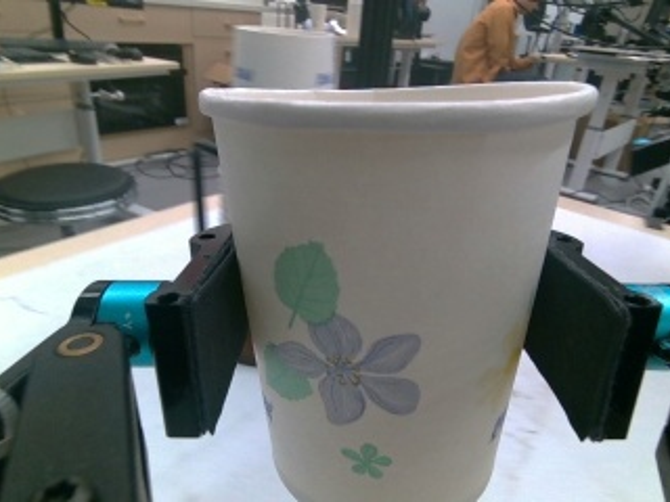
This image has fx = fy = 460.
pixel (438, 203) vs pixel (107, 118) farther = pixel (107, 118)
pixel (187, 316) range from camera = 0.07 metres
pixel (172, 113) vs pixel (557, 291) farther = pixel (172, 113)
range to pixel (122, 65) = 1.39 metres
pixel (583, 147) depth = 2.50 metres
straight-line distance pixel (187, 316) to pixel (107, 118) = 2.71 metres
